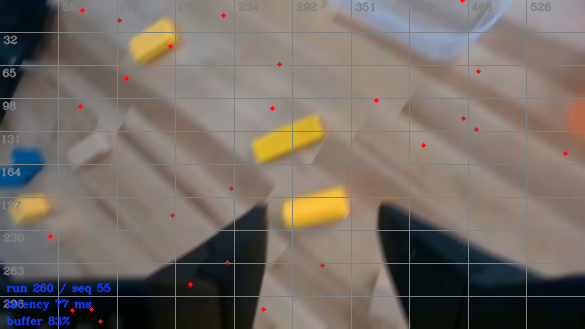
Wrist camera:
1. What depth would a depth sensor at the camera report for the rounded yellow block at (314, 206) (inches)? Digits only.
11.5
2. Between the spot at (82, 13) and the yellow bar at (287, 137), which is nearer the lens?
yellow bar at (287, 137)
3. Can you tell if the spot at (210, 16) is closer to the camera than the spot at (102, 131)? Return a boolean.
true
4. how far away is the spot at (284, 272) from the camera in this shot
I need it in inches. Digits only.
13.0
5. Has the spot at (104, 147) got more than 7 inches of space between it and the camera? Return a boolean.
true
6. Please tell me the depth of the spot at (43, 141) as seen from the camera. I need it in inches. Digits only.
18.0
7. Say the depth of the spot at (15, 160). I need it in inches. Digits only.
17.3
